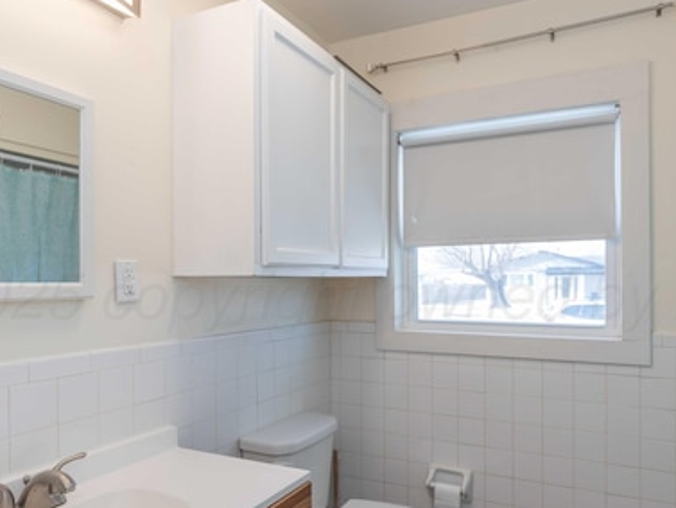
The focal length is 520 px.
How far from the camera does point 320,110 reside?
176cm

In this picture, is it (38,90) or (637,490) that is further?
(637,490)

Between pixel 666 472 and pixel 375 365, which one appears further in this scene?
pixel 375 365

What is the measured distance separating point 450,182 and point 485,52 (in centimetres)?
52

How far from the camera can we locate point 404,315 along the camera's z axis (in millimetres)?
2330

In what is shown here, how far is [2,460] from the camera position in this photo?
1.10m

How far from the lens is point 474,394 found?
208 centimetres

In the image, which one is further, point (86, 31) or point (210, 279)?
point (210, 279)

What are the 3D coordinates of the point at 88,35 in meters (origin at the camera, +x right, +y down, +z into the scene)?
(-0.63, -0.55, 1.38)

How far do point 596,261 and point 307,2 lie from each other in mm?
1541

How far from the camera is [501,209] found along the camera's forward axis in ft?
6.98

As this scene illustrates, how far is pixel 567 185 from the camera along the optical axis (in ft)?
6.64

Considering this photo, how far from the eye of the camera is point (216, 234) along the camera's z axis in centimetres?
151

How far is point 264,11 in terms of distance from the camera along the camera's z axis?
1500 mm

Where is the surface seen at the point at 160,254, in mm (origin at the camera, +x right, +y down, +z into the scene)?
(-522, 6, 1541)

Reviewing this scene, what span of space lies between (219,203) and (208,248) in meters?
0.13

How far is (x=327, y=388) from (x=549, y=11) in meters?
1.80

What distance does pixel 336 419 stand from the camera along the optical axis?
7.24ft

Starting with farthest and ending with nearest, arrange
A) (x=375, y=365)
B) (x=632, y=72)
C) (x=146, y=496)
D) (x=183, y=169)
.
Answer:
(x=375, y=365)
(x=632, y=72)
(x=183, y=169)
(x=146, y=496)

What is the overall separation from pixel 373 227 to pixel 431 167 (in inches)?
15.9

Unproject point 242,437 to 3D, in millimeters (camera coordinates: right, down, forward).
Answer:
(-335, 652, 1779)

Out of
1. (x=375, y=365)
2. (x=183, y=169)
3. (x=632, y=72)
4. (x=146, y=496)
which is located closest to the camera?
(x=146, y=496)

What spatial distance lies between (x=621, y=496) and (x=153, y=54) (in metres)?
2.18
